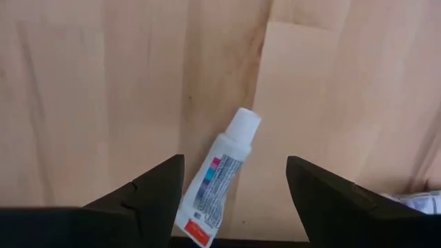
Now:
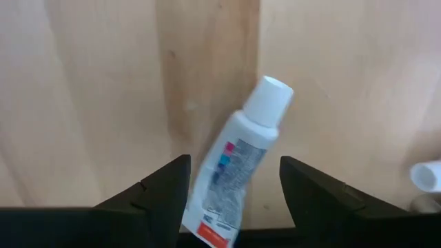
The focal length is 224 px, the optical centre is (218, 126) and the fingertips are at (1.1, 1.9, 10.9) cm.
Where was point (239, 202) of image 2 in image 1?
[222, 206]
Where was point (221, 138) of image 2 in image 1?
[209, 155]
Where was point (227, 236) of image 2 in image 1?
[210, 233]
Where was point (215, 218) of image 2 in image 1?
[203, 215]
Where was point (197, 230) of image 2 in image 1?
[185, 226]
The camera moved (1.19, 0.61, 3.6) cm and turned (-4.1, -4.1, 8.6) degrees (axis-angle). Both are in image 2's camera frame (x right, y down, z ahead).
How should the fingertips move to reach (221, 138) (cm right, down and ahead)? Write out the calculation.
Match in image 1: (209, 155)
Lens distortion: small
With the camera's turn undone = (209, 155) rotated by (4.1, 4.1, -8.6) degrees = (228, 139)
Disparity in x = 228 - 221 = 7 px, too small to triangulate
Estimated depth ≈ 10.2 cm
Right of the camera = (x - centre x) * depth / focal length = (221 - 218) * 10.2 / 224 = 0.1 cm
Down from the camera = (y - centre y) * depth / focal length = (138 - 126) * 10.2 / 224 = 0.5 cm
Offset = (right, down, depth) - fingertips = (0.1, 0.5, 10.2) - (1.1, 1.9, 10.9) = (-1.0, -1.4, -0.7) cm
Between the fingers? maybe
